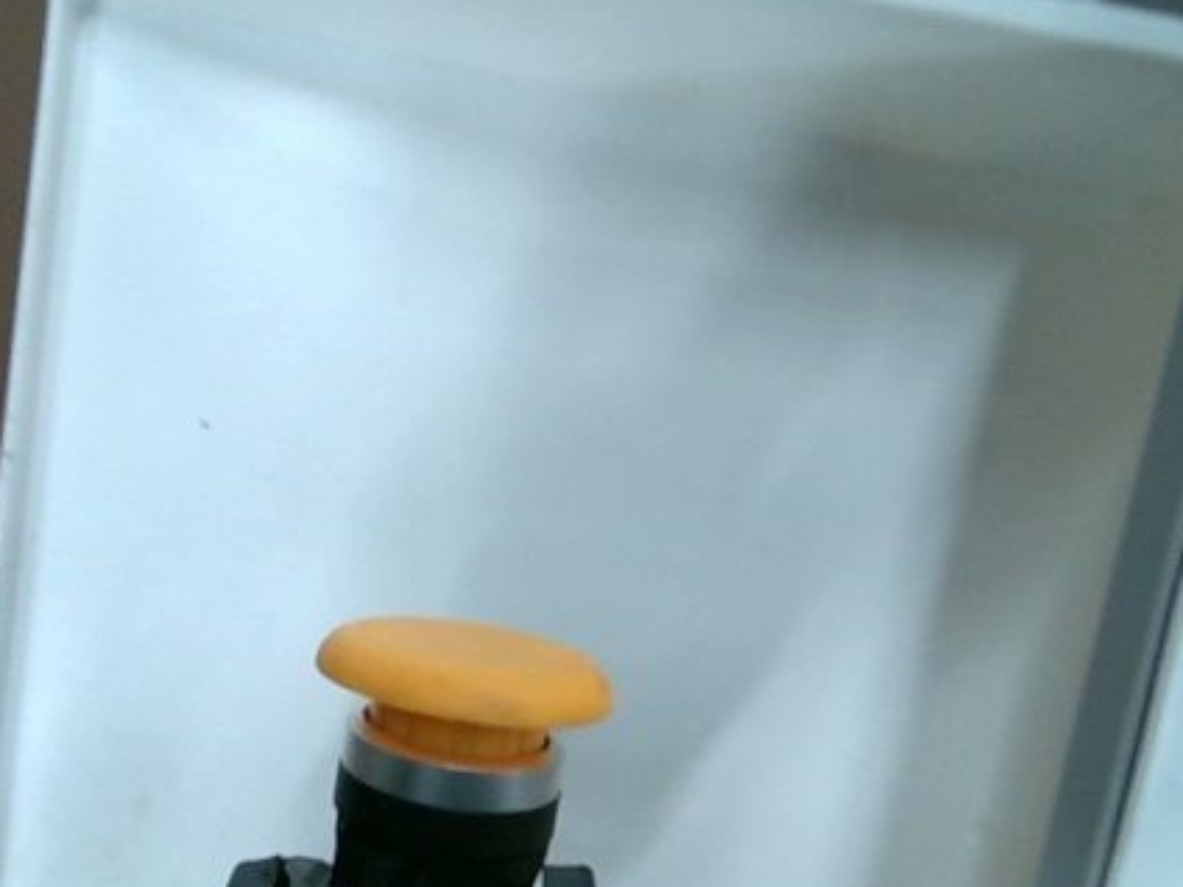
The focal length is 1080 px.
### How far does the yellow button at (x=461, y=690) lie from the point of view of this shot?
5.5 inches

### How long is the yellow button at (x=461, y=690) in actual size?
1.5 inches

